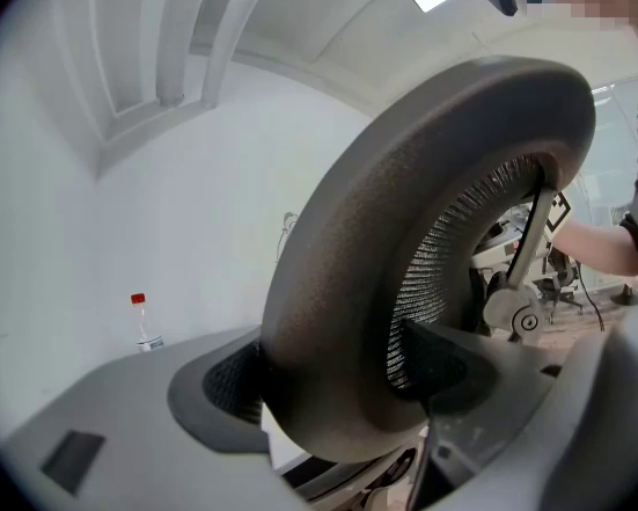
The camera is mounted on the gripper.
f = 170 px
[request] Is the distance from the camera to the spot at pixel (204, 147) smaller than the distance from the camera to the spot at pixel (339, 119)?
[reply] yes
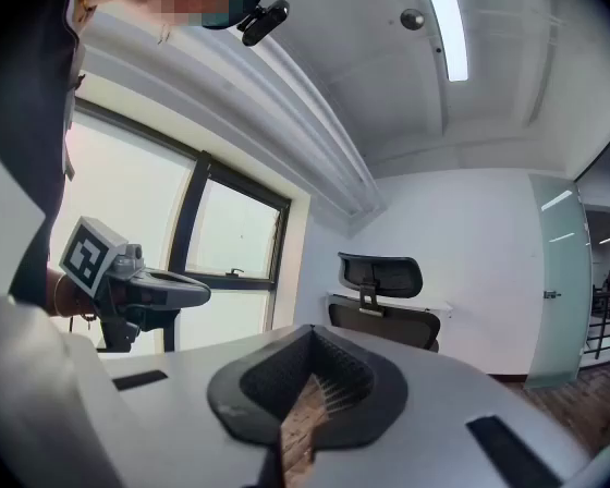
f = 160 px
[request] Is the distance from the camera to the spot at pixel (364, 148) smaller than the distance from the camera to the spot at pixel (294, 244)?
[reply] no
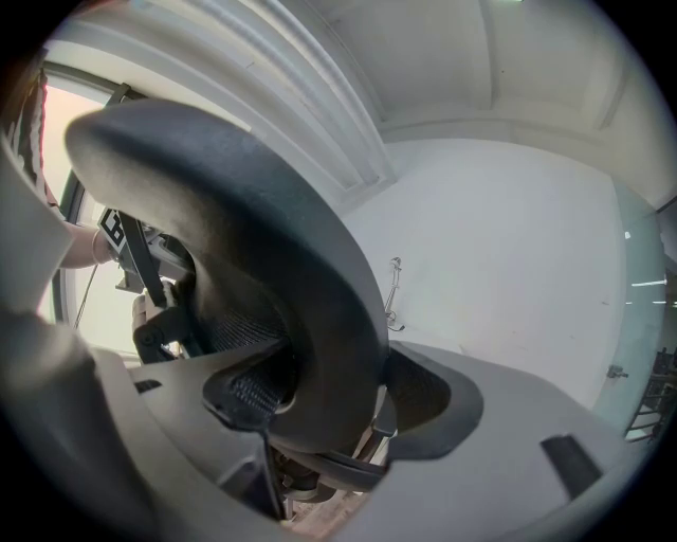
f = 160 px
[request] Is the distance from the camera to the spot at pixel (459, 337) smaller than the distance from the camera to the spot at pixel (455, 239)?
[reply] yes
